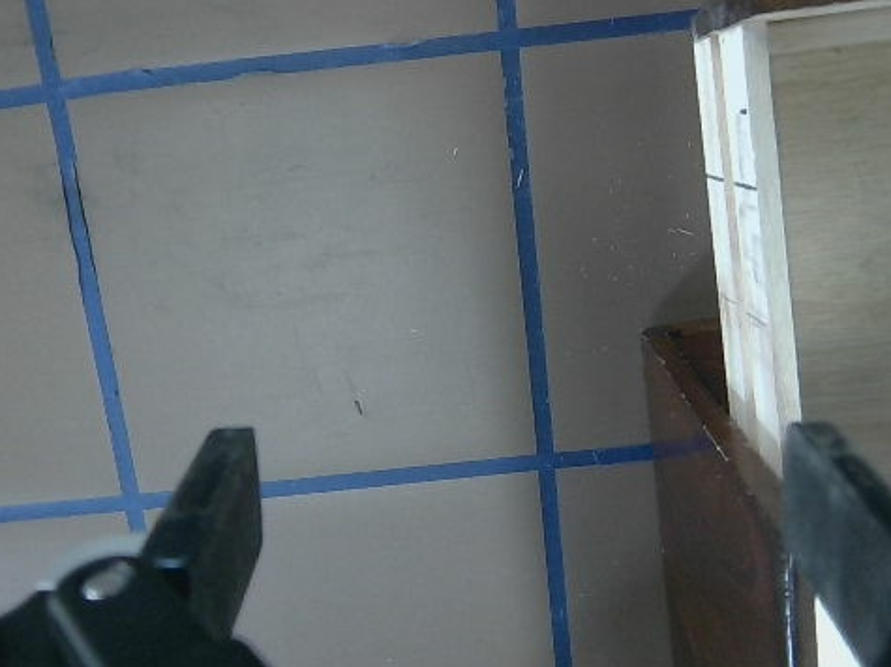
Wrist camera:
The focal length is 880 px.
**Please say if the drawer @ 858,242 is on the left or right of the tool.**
right

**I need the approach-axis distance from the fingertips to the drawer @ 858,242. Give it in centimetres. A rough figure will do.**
19

